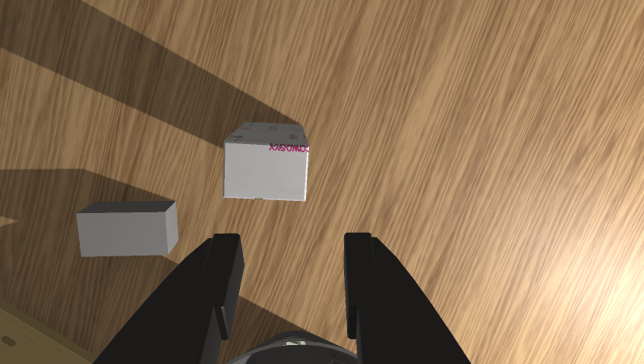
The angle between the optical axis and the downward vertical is 13°.
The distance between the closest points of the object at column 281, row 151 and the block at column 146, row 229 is 5.4 centimeters.
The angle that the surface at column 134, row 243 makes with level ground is 0°.
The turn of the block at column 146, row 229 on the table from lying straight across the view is 0°.
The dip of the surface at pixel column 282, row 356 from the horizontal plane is 0°.
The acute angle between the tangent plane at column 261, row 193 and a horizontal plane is 1°.
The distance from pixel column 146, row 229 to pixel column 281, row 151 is 12.8 centimeters.
